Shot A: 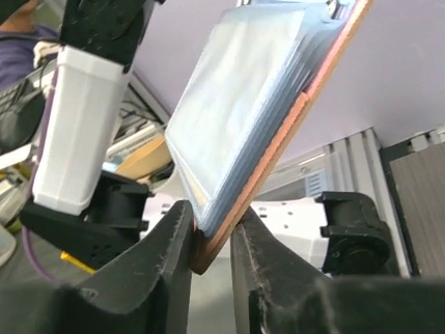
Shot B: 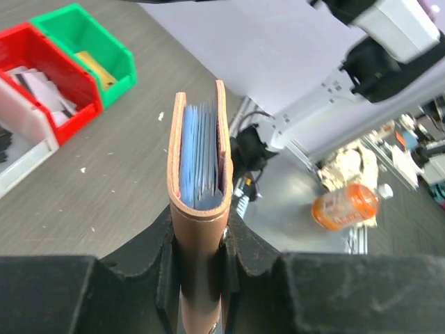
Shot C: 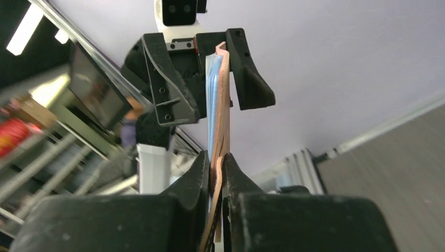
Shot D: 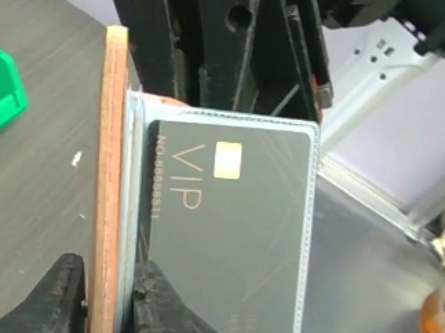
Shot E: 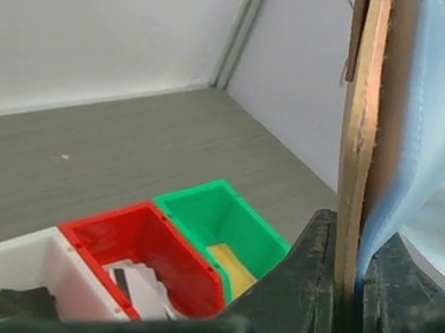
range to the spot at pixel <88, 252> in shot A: 45.1 centimeters
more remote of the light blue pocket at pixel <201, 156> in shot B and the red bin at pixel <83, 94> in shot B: the red bin
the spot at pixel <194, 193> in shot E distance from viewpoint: 80.4 centimeters
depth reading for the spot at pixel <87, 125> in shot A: 37.3 centimeters
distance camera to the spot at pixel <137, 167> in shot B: 57.8 centimeters
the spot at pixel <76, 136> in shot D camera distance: 76.9 centimeters
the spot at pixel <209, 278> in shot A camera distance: 74.0 centimeters
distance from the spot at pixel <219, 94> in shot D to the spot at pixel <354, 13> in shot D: 16.3 centimeters
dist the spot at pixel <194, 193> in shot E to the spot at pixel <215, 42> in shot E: 44.8 centimeters
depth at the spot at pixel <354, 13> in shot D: 33.8 centimeters
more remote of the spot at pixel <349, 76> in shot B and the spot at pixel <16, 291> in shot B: the spot at pixel <349, 76> in shot B
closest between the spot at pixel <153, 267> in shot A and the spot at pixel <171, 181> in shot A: the spot at pixel <153, 267> in shot A
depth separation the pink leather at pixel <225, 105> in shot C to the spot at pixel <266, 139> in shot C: 67.0 centimeters
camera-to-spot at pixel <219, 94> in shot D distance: 20.3 centimeters
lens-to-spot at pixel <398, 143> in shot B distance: 139.9 centimeters
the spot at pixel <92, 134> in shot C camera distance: 394.0 centimeters
